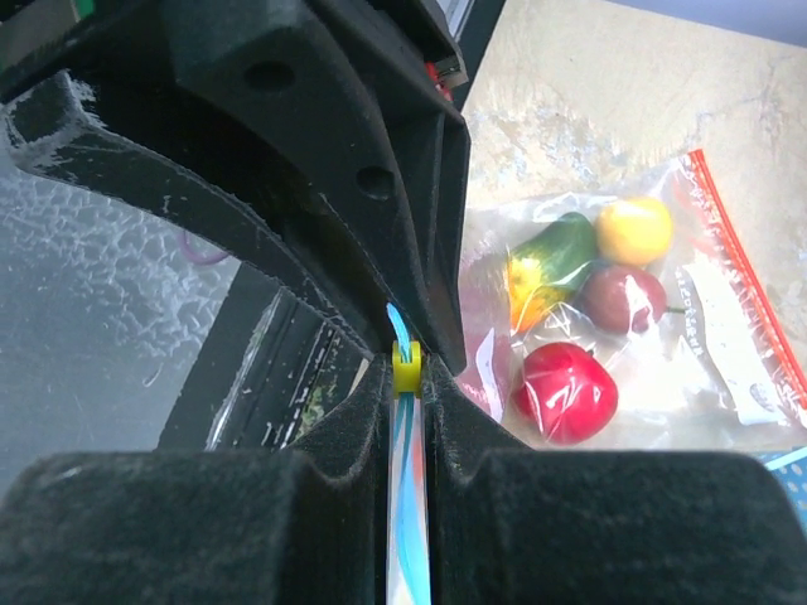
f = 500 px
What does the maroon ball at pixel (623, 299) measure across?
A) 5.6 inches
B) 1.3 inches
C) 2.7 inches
C
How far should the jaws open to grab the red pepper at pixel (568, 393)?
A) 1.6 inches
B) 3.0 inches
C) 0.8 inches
B
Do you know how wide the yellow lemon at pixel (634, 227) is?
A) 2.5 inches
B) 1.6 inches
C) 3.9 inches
A
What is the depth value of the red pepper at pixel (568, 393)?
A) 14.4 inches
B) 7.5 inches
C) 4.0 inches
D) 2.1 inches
A
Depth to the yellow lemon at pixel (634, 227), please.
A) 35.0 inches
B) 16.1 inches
B
